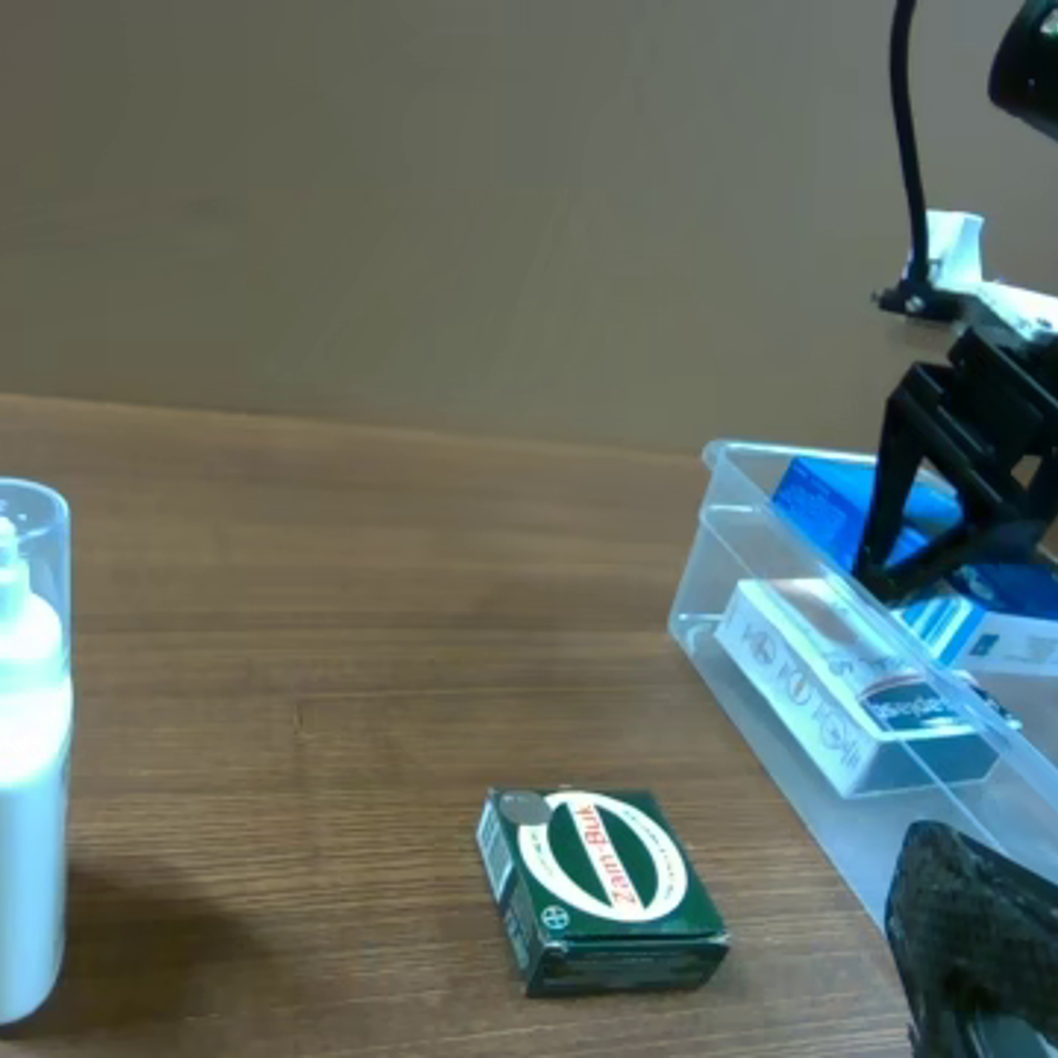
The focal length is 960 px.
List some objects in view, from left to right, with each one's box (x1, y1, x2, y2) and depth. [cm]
dark green box: [476, 788, 729, 996]; 29.3 cm
white and blue box: [717, 576, 996, 796]; 34.4 cm

